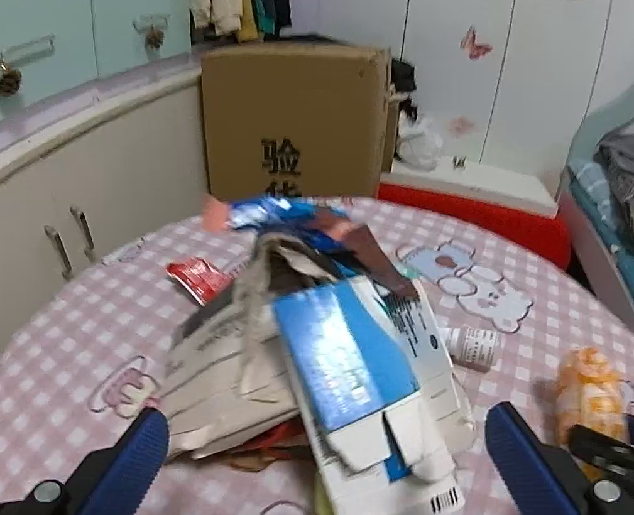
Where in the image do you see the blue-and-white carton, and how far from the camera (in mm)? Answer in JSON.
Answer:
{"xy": [366, 383], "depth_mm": 150}

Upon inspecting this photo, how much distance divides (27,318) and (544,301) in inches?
28.94

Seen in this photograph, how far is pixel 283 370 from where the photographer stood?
16.9 cm

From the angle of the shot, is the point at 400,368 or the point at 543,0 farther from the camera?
the point at 543,0

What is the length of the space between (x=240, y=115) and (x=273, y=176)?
182 millimetres

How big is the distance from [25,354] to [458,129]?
1593mm

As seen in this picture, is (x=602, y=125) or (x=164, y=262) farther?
(x=602, y=125)

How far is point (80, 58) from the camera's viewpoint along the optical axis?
2.018 ft

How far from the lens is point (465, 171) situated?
4.621 feet

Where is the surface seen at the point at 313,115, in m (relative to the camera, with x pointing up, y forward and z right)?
(0.339, 0.881, -0.010)

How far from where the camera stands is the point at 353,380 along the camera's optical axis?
15.0 cm

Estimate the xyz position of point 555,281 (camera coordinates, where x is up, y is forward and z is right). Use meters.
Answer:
(-0.018, 0.338, 0.240)

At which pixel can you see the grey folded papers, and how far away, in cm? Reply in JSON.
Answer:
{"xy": [215, 370], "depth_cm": 19.0}

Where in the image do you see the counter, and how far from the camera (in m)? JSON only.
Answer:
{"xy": [83, 320], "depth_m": 0.277}

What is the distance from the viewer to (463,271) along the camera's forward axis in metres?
0.344

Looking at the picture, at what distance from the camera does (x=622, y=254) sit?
936 mm

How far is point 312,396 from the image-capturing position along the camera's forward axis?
146 millimetres

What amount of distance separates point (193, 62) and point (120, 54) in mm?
320

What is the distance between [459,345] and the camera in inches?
9.75

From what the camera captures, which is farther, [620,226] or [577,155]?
[577,155]

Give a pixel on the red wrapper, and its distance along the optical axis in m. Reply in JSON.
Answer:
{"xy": [196, 276], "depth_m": 0.298}
